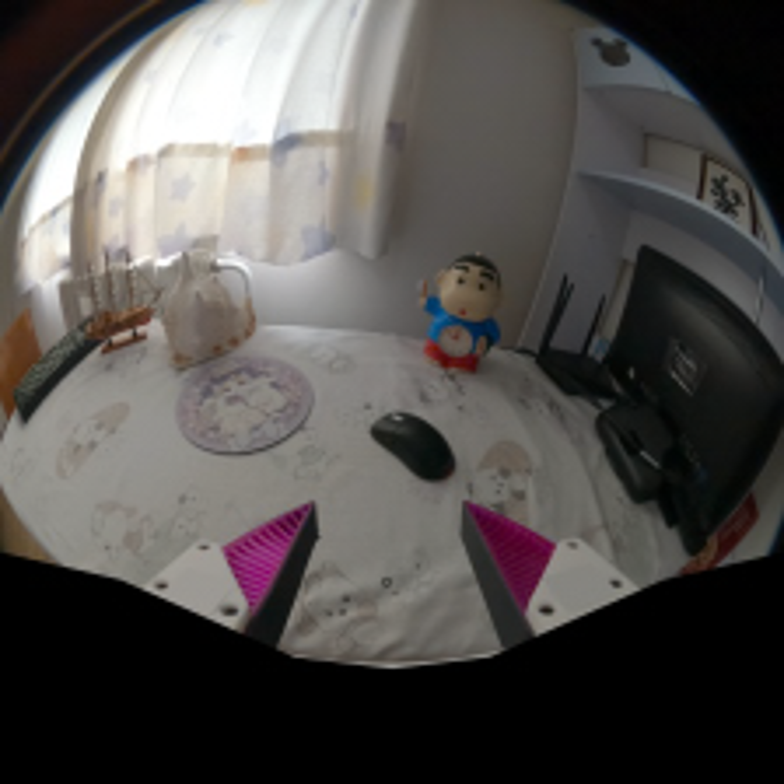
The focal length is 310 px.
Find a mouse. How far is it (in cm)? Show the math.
Location: (414, 442)
Opposite edges: (385, 416), (450, 474)
Size in the image = sqrt((450 - 385)^2 + (474 - 416)^2) = 87 px
Physical size ≈ 11.8 cm
Distance from the camera = focal length * physical size / size in the image = 310 * 11.8 / 87 = 42.0 cm
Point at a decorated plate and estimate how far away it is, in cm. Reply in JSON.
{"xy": [236, 404], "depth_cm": 41.9}
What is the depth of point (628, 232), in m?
0.639
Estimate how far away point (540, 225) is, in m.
0.705
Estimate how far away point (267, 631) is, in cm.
6.7
